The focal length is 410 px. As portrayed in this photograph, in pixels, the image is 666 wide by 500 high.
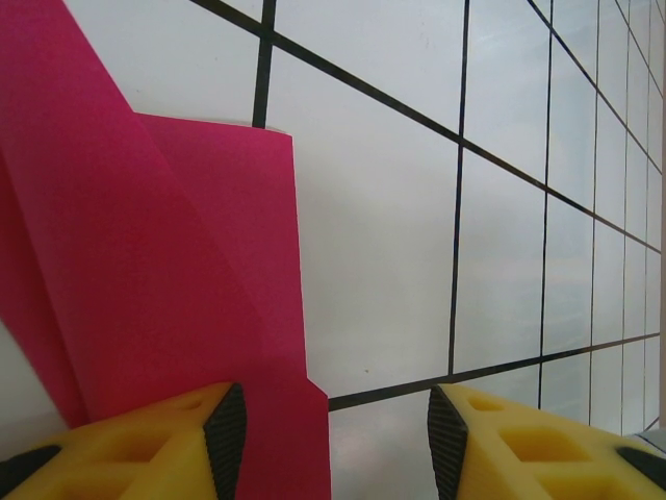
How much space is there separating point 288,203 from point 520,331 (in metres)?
0.165

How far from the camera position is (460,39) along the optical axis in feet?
0.579

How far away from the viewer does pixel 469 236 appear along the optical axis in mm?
181

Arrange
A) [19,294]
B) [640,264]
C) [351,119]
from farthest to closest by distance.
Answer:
[640,264] > [351,119] > [19,294]

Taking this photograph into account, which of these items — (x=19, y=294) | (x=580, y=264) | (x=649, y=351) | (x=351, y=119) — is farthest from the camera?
(x=649, y=351)

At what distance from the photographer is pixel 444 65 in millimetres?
167

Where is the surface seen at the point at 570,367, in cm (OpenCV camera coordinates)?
(16.1, 7.7, 27.4)

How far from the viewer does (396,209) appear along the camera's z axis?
0.145 m

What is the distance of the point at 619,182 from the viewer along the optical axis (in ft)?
1.210

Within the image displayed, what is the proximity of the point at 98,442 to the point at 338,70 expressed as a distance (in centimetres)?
11.3

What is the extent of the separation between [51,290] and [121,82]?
0.142 feet

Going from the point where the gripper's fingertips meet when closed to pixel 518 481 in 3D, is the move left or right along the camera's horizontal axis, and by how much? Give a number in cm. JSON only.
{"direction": "right", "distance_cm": 2.4}

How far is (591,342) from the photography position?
306 mm

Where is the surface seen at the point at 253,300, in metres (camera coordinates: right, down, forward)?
(-0.019, 0.012, 0.102)

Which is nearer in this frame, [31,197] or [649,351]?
[31,197]

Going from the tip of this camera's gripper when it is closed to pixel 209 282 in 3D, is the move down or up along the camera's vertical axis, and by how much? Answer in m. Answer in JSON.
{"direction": "up", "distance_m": 0.027}

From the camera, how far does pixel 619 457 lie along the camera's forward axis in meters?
0.061

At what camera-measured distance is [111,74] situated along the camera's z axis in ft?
0.269

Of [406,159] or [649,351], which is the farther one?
[649,351]

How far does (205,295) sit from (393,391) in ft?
0.266

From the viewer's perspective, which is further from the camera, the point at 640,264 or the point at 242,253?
the point at 640,264

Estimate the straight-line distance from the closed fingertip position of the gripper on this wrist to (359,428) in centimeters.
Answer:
4.4

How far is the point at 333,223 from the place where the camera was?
0.124m

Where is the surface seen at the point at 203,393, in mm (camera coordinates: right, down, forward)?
(-26, 29, 84)

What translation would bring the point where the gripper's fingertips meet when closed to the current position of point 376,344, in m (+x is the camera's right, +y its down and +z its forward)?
(0.014, -0.004, 0.043)

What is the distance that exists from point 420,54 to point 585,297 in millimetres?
232

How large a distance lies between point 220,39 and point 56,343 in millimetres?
76
